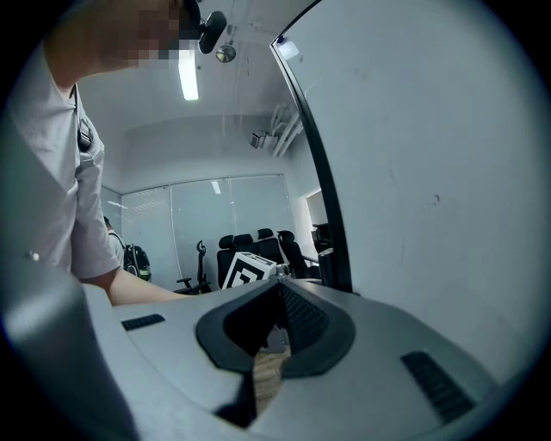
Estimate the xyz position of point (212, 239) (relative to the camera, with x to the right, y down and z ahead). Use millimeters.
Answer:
(-1165, 387, 2181)

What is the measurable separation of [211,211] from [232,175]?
0.808 m

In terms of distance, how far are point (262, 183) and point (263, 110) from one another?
5.176 ft

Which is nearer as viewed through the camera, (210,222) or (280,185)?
(210,222)

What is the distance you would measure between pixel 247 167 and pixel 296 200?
123.4cm

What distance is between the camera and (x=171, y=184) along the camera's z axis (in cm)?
204.1

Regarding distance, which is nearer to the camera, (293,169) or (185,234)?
(185,234)

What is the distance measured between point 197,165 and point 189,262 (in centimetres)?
183.2

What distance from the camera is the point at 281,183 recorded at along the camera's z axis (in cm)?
270.1

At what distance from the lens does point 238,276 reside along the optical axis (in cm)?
18.4

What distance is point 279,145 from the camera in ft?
7.578

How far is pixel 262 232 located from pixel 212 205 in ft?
3.456

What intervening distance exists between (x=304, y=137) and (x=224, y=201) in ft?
6.359

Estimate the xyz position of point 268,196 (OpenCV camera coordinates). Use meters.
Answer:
(-0.178, -0.435, 2.588)

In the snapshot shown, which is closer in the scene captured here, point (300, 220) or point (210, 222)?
point (210, 222)

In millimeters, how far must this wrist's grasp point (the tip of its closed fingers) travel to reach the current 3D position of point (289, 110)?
2399

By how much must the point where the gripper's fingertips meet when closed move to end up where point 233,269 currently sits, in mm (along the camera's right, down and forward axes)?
(-61, 27, 86)

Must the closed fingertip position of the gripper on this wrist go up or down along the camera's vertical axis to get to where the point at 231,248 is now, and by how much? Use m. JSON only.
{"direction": "down", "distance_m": 0.356}

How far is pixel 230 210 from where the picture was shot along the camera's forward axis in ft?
7.680

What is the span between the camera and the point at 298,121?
5.708ft

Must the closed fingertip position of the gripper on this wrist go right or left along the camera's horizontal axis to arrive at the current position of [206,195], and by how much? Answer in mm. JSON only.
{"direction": "left", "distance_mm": 1316}

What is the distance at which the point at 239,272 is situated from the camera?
0.611 feet

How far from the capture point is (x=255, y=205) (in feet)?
8.183

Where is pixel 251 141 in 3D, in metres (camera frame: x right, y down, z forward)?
(-0.543, -1.656, 2.543)

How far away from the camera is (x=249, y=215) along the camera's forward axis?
2436mm
